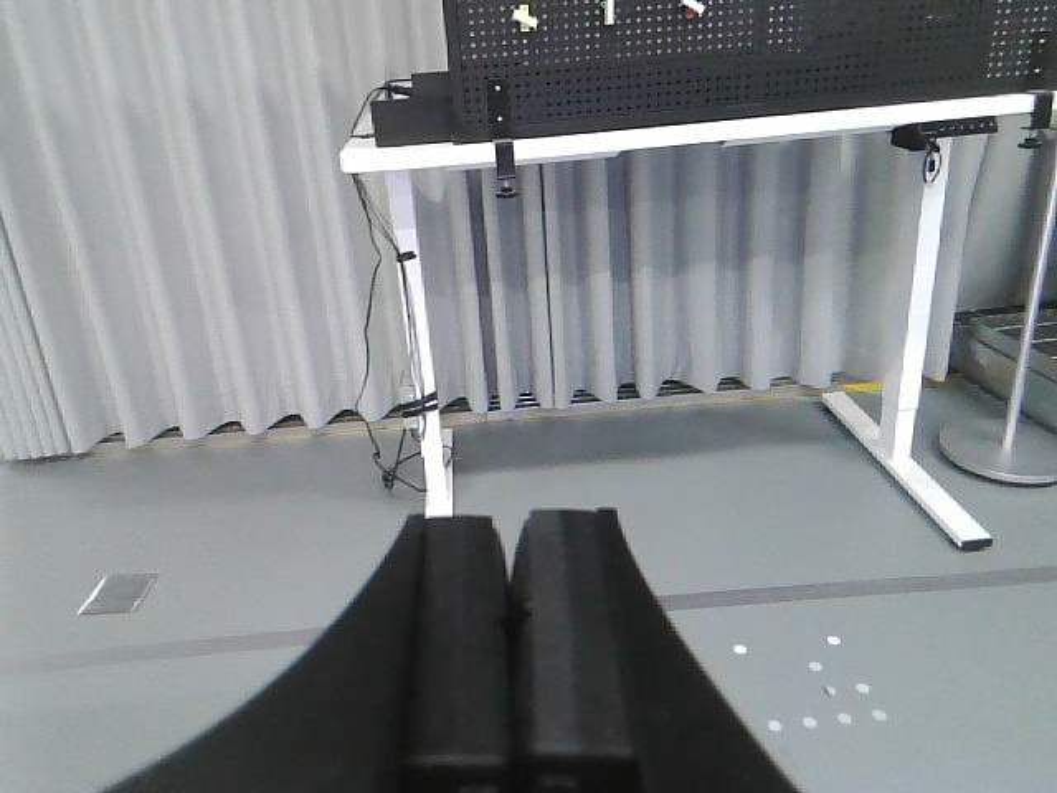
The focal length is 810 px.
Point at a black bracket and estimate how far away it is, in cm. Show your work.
Position in the image: (501, 128)
Opposite edges: (496, 79), (507, 197)
Apparent span = √((507 − 496)² + (197 − 79)²) = 119 px
True span ≈ 17.9 cm
Depth = focal length × true span / apparent span = 810 × 17.9 / 119 = 121.8 cm
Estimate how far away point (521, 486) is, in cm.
191.0
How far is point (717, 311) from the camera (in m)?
2.180
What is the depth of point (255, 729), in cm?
6.7
